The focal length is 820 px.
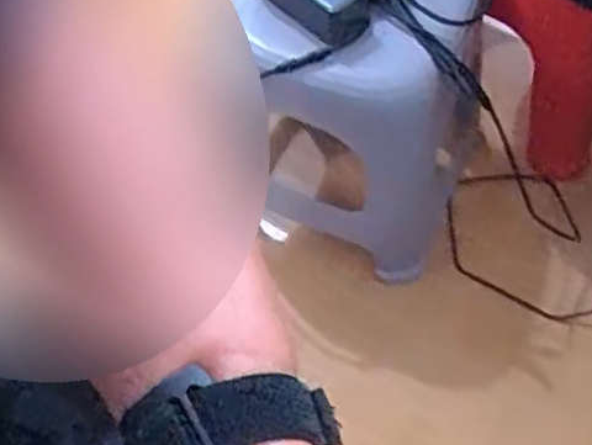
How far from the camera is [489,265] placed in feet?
3.608

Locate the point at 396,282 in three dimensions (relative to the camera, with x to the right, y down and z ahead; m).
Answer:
(0.133, 0.080, 1.079)

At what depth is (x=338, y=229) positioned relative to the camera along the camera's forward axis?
102.5 centimetres

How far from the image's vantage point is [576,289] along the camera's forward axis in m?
1.060

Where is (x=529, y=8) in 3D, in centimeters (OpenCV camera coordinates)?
(29.7, -27.2, 103.7)

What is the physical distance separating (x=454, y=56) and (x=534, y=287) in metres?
0.343

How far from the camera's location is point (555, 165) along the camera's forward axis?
1.232 m

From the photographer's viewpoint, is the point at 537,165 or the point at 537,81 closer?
the point at 537,81

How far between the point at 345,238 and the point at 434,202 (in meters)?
0.128

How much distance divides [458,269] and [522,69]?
0.450 m

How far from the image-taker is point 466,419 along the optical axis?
99.5cm

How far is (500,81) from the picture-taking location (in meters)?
1.422

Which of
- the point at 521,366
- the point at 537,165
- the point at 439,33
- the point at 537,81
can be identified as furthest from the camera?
the point at 537,165

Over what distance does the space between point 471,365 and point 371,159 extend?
0.298 m

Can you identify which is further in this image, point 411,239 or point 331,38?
point 411,239

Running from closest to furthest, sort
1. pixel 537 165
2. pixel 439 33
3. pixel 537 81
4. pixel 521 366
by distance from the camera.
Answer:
pixel 439 33 → pixel 521 366 → pixel 537 81 → pixel 537 165

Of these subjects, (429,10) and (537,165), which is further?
(537,165)

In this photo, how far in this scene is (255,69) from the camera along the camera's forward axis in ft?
3.141

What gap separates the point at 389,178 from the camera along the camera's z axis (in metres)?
0.955

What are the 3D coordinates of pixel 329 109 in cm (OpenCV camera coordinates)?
(3.9, -12.9, 92.9)

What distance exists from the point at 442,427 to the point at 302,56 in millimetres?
476

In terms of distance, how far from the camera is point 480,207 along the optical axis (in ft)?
3.697

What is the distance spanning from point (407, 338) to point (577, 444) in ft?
0.780
